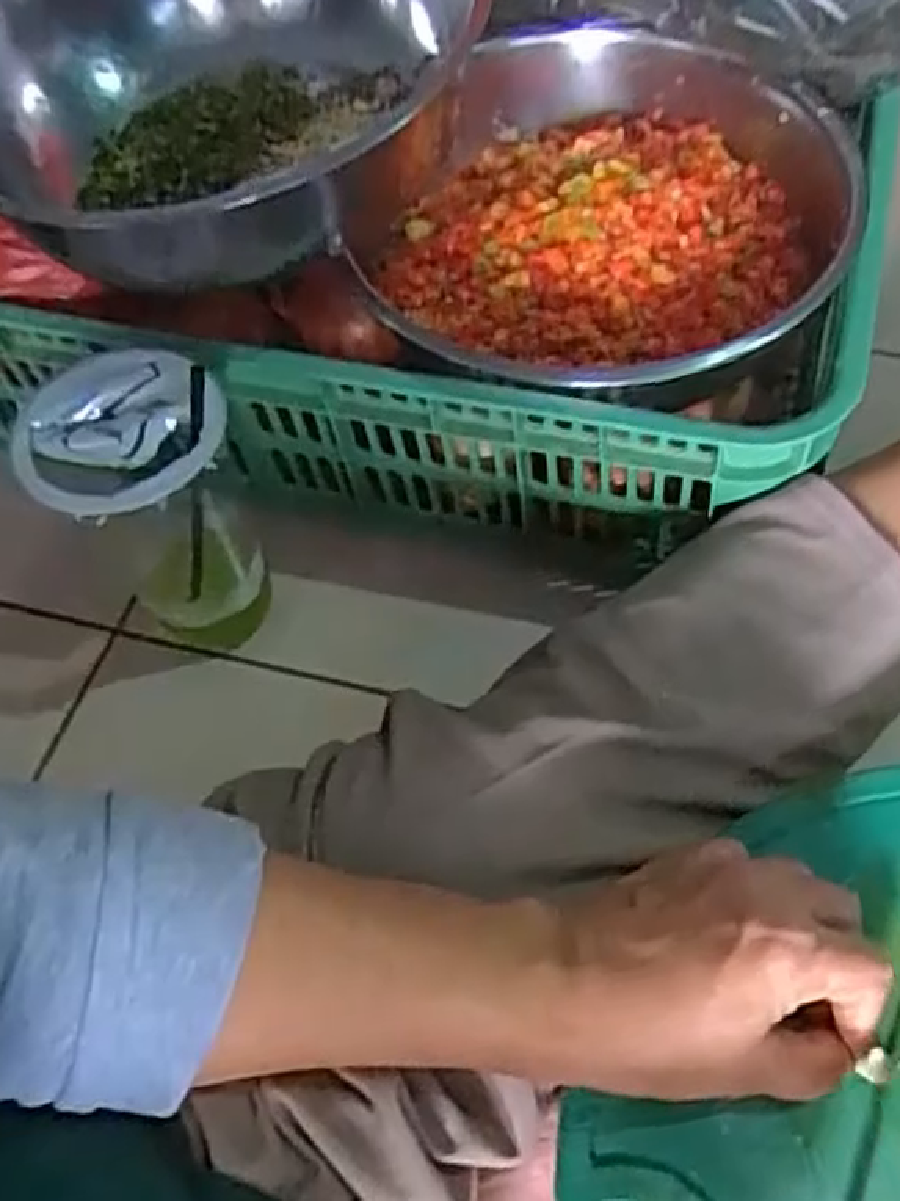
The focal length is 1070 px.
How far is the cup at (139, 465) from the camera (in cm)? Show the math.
Endpoints: (41, 385), (268, 610)
Physical size ≈ 15.2 cm
Size in the image = sqrt((268 - 41)^2 + (610 - 385)^2) = 320 px
Distance = focal length * physical size / size in the image = 1070 * 15.2 / 320 = 50.8 cm
